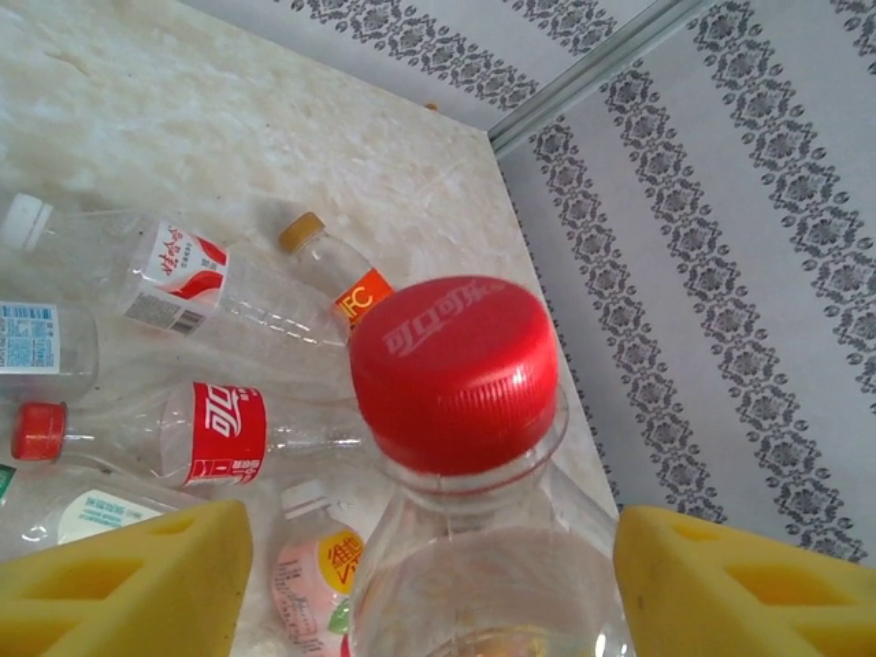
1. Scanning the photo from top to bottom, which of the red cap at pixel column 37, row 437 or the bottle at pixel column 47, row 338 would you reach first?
the bottle
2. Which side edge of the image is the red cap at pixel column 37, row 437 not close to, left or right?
right
